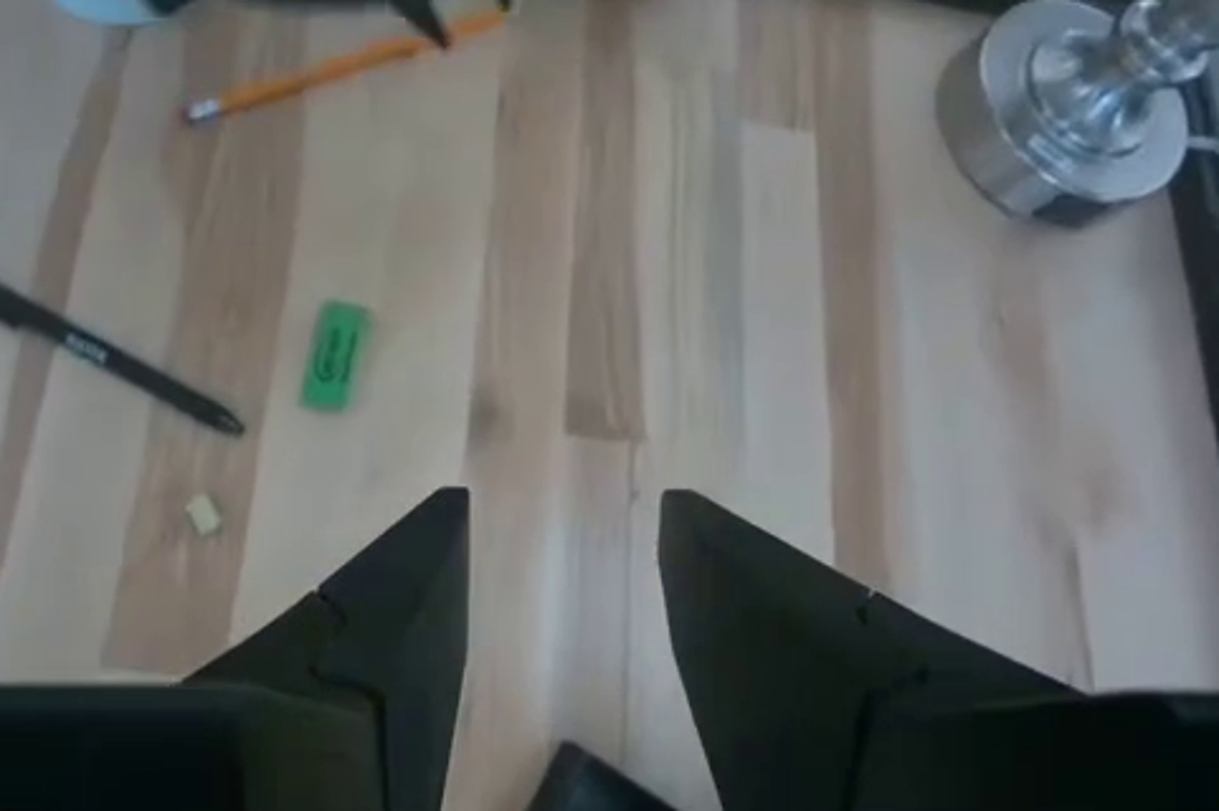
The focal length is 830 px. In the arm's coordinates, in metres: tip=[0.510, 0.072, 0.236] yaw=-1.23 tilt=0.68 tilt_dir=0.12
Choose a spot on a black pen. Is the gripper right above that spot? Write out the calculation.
Black pen: pixel (92, 353)
Spot straight below the gripper: (410, 597)
Error right in the picture ≈ -0.136 m
Error up in the picture ≈ 0.097 m
Picture right, in the arm's axes = (cos(yaw), sin(yaw)) = (cos(-1.23), sin(-1.23)) = (0.334, -0.942)
Picture up, in the arm's axes = (-sin(yaw), cos(yaw)) = (0.942, 0.334)
Move = error right × picture right + error up × picture up = -0.136 × (0.334, -0.942) + 0.097 × (0.942, 0.334) = (0.046, 0.161) m
Target = tip + move = (0.510, 0.072) + (0.046, 0.161) = (0.556, 0.233) m
Length of the move = √(0.046² + 0.161²) = 0.167 m
Lined up (within 0.02 m)? 0.167 ≥ 0.02, so no
